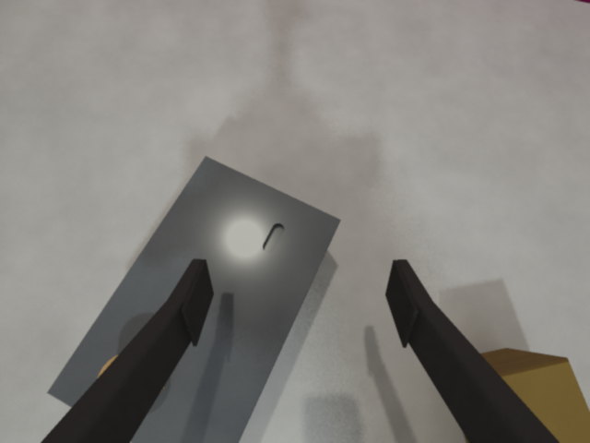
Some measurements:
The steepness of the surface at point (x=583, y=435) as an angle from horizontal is 0 deg.
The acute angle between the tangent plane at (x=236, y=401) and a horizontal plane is 0 deg.
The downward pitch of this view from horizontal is 72 deg.
